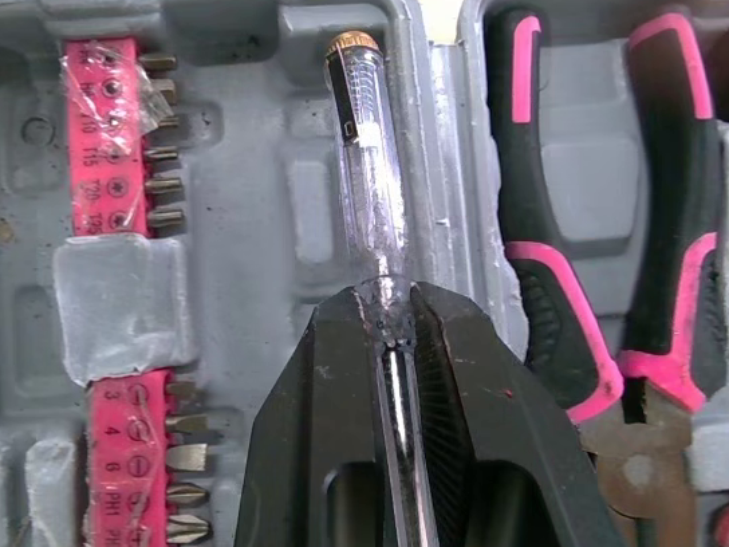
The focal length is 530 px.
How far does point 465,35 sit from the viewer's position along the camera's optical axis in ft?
0.40

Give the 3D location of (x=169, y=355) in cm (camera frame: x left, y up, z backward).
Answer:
(4.4, -1.9, -11.7)

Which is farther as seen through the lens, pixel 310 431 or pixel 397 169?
pixel 397 169

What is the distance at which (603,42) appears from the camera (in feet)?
0.45

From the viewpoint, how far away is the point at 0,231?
4.86 inches

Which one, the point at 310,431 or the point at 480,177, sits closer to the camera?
the point at 310,431

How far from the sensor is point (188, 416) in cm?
11.9

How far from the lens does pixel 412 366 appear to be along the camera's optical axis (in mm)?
89

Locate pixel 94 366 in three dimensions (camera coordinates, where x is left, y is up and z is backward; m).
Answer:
(0.060, -0.021, -0.113)

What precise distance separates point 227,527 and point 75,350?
5.3 centimetres

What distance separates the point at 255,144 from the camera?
129 millimetres

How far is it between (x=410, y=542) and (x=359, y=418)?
29 mm

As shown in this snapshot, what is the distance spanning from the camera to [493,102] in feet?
0.41

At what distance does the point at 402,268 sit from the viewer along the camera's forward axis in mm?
98

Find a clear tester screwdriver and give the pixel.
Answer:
(363, 138)

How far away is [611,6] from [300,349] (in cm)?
12.0

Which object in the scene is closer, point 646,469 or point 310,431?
point 310,431

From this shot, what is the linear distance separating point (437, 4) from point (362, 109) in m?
0.06
